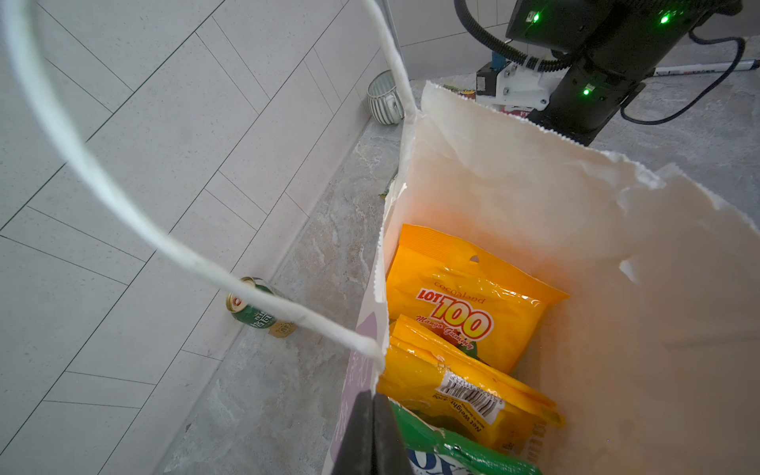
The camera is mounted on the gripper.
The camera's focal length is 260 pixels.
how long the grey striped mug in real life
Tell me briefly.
12.6 centimetres end to end.
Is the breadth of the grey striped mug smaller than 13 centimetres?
Yes
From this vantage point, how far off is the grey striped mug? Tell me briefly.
Looks like 59.8 centimetres.
